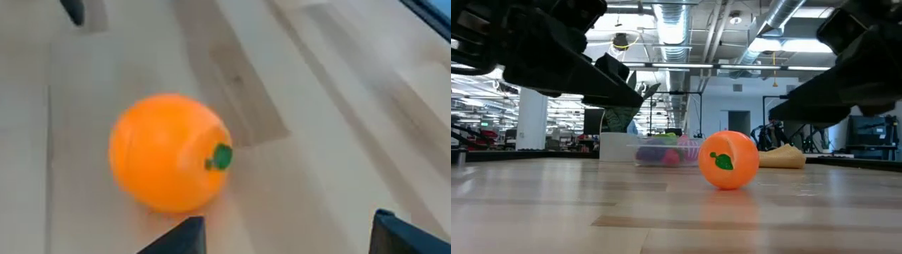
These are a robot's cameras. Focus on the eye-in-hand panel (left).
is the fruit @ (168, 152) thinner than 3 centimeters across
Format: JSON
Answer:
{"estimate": false}
